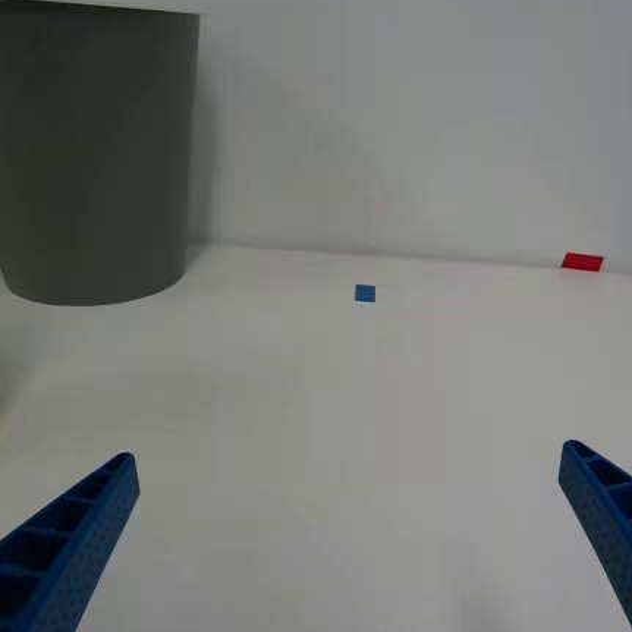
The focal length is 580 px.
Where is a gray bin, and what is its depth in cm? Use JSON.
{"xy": [94, 150], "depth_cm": 41.7}
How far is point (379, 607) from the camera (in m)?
0.245
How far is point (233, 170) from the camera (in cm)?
60.4
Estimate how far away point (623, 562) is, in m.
0.110
